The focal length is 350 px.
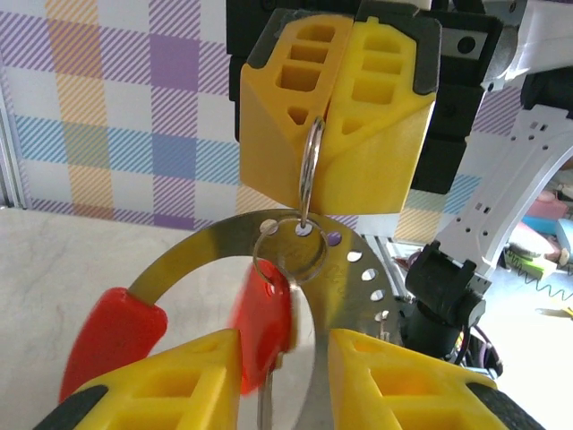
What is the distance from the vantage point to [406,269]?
653mm

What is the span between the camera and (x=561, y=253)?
75.5cm

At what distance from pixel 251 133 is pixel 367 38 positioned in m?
0.046

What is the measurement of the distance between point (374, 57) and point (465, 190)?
726 mm

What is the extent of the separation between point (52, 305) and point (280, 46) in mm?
508

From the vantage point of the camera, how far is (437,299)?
1.349 feet

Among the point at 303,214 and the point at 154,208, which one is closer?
the point at 303,214

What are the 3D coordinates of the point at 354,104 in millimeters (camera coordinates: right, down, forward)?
(17, -26, 82)

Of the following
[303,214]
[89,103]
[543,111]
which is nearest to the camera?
[303,214]

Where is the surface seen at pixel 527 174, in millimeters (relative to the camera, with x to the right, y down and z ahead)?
(271, -46, 383)

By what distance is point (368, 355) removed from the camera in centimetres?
7.5

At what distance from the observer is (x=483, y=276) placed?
0.399 m

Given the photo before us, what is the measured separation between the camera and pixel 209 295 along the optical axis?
52.7cm

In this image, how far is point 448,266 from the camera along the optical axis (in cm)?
41.5

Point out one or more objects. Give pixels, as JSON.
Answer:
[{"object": "red sleeve", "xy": [112, 336]}, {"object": "keyring", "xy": [309, 167]}, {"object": "red-headed key", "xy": [264, 322]}]

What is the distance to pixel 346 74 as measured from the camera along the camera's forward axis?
89 millimetres

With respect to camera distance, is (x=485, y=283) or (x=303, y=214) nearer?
(x=303, y=214)

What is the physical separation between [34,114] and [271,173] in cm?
78.0
